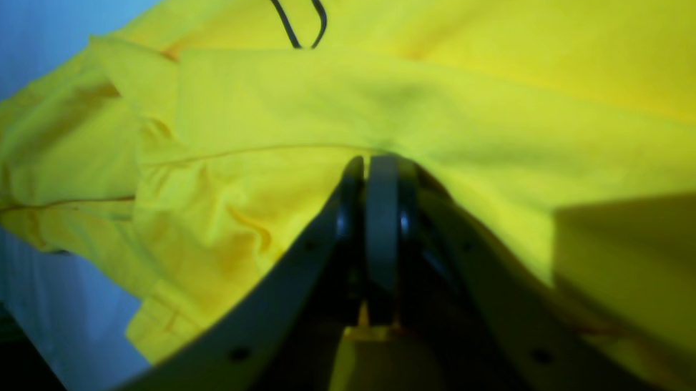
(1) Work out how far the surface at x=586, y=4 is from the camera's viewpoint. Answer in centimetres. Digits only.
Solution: 8.9
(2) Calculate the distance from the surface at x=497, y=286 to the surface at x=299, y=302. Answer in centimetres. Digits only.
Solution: 3.6
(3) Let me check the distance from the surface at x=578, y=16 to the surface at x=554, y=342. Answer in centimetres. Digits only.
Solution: 7.7
